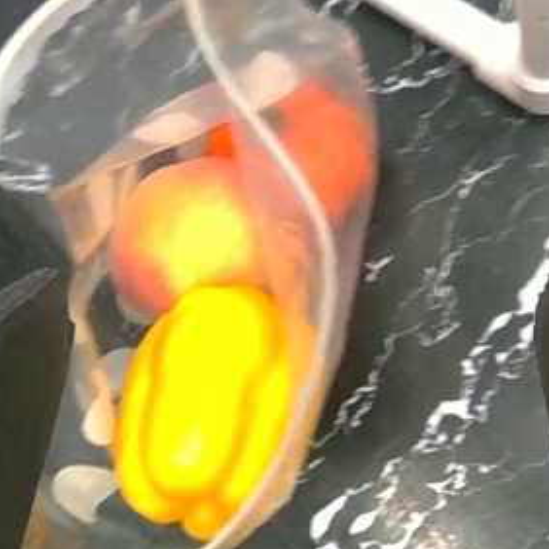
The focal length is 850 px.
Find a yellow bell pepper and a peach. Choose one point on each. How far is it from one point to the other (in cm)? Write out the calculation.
Yellow bell pepper: pixel (209, 374), depth ≈ 30.0 cm
Peach: pixel (185, 246), depth ≈ 33.2 cm
Gap in the image plane ≈ 4.5 cm
Depth gap = 33.2 - 30.0 = 3.2 cm
Total distance = sqrt(gap in the image plane^2 + depth gap^2) = sqrt(4.5^2 + 3.2^2) = 5.5 cm
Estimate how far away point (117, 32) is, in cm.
24.6
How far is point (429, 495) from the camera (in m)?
0.41
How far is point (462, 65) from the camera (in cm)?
46.1
